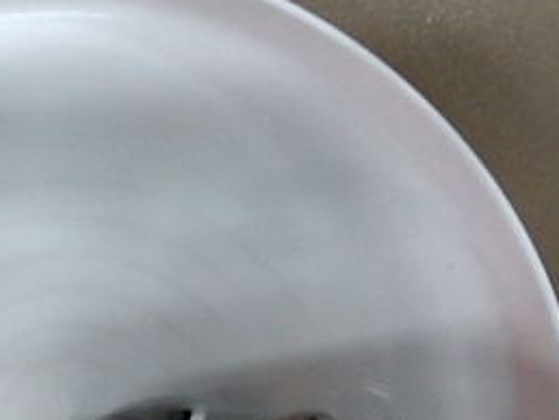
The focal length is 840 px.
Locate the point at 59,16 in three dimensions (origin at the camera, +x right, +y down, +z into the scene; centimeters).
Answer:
(-3.8, -3.4, 14.6)

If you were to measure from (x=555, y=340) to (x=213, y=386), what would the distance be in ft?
0.212

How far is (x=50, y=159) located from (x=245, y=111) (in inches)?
1.47

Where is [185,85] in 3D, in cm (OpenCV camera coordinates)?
(-1.7, -2.2, 14.8)

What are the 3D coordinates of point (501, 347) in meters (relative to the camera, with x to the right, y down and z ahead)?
(0.040, 0.025, 0.152)

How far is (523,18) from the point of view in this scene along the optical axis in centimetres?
14.9

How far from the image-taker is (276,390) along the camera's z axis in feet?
0.535

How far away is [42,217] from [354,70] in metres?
0.064

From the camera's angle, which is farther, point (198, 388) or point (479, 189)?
point (198, 388)

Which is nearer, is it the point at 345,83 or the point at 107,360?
the point at 345,83

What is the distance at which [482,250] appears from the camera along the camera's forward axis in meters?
0.148

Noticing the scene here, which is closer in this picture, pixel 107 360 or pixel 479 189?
pixel 479 189

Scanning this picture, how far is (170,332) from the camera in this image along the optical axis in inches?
6.35

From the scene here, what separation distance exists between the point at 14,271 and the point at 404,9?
88 millimetres

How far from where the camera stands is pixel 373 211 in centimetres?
15.2

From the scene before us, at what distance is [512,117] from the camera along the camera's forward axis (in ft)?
0.501

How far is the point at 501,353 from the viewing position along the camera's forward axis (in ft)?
0.498

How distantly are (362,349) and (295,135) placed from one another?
0.140 feet

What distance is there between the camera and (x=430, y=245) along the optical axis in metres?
0.151

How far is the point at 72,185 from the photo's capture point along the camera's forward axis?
155 mm

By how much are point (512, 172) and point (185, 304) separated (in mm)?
66
